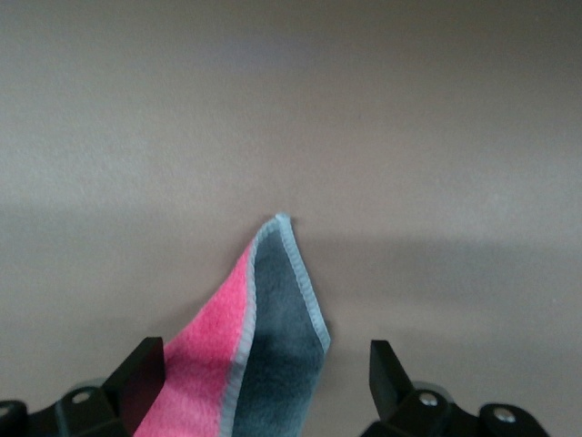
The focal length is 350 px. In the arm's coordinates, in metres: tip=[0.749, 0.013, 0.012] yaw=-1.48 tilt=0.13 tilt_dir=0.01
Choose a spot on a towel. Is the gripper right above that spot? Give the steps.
Towel: pixel (235, 386)
Where the gripper would land: (270, 342)
Error right in the image ≈ -0.013 m
Error up in the image ≈ -0.006 m
Image right, in the arm's axes = (cos(yaw), sin(yaw)) = (cos(-1.48), sin(-1.48)) = (0.091, -0.996)
Image up, in the arm's axes = (-sin(yaw), cos(yaw)) = (0.996, 0.091)
Move = error right × image right + error up × image up = -0.013 × (0.091, -0.996) + (-0.006) × (0.996, 0.091) = (-0.007, 0.012) m
Target = tip + move = (0.749, 0.013) + (-0.007, 0.012) = (0.742, 0.025) m
Length of the move = √((-0.007)² + 0.012²) = 0.014 m
Lined up (within 0.02 m)? 0.014 < 0.02, so yes
